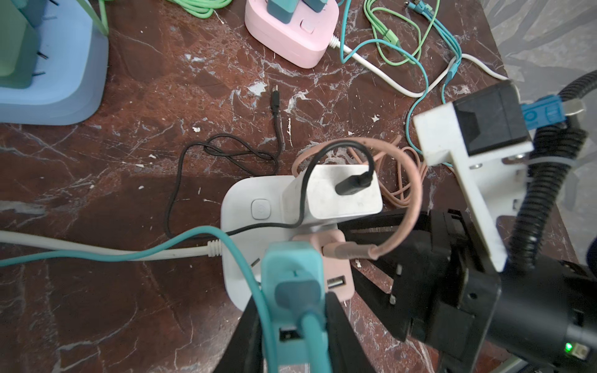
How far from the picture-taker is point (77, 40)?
149 mm

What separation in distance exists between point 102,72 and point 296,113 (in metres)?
0.17

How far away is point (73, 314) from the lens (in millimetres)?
138

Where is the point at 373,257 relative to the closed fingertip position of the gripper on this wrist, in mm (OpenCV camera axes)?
(38, -18, 8)

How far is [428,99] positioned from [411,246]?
30.3 cm

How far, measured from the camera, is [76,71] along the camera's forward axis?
145 mm

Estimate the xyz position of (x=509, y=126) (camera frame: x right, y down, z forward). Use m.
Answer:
(0.109, -0.028, 0.107)

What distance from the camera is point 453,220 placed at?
15.3 cm

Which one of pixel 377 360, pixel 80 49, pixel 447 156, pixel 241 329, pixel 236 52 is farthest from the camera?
pixel 236 52

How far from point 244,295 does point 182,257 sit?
0.196 ft

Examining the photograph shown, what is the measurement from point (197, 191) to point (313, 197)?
11.3 cm

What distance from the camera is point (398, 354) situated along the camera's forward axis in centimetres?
21.5

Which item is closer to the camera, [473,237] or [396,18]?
[473,237]

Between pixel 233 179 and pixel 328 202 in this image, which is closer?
pixel 328 202

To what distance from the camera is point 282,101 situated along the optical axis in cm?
23.5

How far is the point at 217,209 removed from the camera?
0.18 m

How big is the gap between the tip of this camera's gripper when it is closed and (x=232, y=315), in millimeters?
104

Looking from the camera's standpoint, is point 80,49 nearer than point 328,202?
No

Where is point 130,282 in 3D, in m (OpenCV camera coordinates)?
(-0.121, 0.066, 0.153)

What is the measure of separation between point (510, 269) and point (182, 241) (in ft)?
0.71

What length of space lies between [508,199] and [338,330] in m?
0.13

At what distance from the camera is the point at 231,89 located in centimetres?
21.6

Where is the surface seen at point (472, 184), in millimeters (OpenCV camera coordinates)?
(97, -1, 115)

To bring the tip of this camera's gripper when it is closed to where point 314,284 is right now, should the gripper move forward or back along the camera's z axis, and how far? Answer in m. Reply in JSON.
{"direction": "back", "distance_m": 0.019}

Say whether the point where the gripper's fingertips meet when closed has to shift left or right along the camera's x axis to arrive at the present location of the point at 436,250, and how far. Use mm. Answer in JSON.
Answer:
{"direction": "right", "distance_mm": 78}

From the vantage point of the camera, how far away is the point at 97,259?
0.14 metres

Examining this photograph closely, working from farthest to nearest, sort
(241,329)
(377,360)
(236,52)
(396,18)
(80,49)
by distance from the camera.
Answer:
(396,18)
(236,52)
(377,360)
(80,49)
(241,329)
